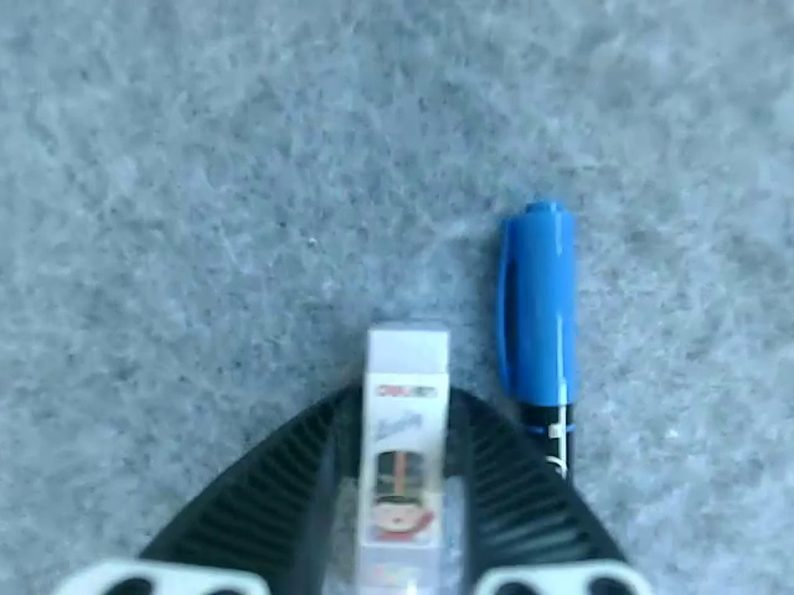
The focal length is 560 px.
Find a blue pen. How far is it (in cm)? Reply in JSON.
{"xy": [536, 298], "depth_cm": 11.1}
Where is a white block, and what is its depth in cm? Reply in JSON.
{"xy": [406, 422], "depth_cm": 10.6}
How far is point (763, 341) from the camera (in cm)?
12.3
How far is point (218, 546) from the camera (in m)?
0.08
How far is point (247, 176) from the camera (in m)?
0.12
